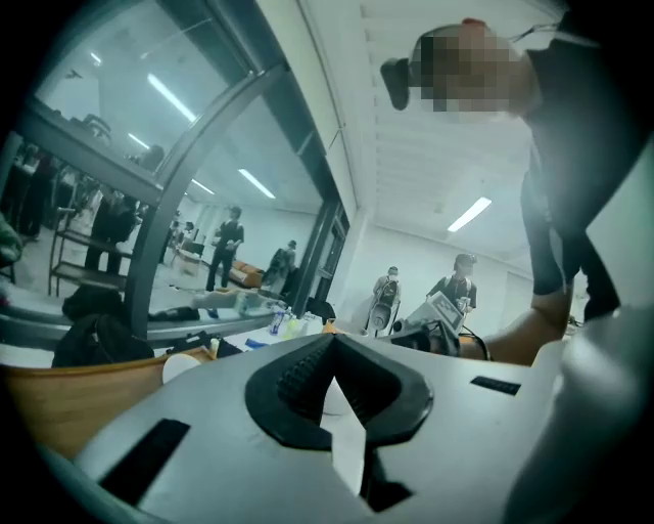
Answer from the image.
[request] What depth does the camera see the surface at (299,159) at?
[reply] The depth is 1.42 m.
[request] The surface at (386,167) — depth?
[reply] Roughly 2.17 m from the viewpoint.
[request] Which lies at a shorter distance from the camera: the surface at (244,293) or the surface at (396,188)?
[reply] The surface at (244,293) is the nearer one.
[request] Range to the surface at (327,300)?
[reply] Somewhere near 2.80 m.
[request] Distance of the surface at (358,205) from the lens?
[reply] That's 3.02 m.
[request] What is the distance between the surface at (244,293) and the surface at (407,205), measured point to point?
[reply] Close to 3.18 m.
